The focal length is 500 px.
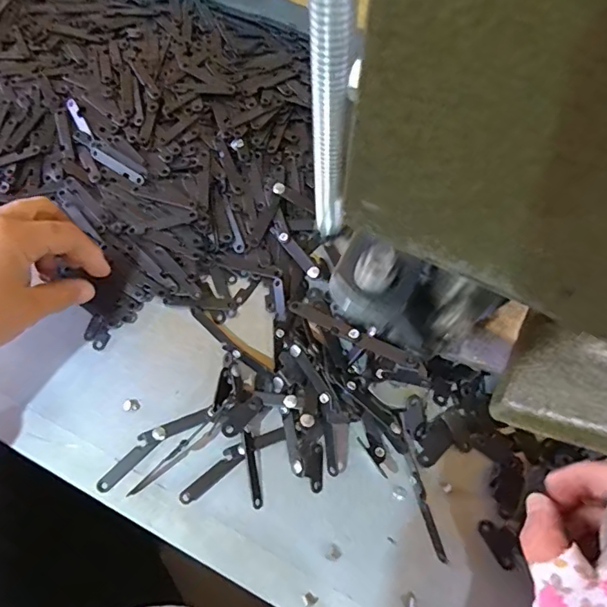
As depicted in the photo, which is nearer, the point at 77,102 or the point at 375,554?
the point at 375,554

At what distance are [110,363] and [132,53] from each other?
0.880ft

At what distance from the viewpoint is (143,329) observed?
0.354 m

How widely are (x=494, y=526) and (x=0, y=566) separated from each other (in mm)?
416

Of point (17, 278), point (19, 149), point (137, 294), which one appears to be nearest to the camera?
point (17, 278)

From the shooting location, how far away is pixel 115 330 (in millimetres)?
353

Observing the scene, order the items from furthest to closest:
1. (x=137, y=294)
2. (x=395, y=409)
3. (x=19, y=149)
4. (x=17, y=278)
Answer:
(x=19, y=149) > (x=137, y=294) > (x=395, y=409) > (x=17, y=278)

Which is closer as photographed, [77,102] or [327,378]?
[327,378]

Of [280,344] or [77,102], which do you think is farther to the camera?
[77,102]

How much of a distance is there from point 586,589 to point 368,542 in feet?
0.387

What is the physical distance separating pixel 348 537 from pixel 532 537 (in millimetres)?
104

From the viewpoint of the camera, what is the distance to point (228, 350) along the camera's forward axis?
34.6 centimetres

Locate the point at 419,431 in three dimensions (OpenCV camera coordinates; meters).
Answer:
(0.075, 0.083, 0.324)

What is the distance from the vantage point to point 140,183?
0.383m

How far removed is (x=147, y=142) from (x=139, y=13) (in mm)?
143

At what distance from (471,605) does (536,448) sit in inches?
4.00

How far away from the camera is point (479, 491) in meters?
0.312

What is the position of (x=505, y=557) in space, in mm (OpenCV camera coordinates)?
(121, 152, 300)

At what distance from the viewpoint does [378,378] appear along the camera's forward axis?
1.065ft

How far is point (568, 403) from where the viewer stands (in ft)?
0.495

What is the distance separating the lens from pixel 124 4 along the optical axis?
45.5 centimetres

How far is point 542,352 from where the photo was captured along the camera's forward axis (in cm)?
16.8

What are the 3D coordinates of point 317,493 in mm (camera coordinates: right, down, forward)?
(9, 119, 313)
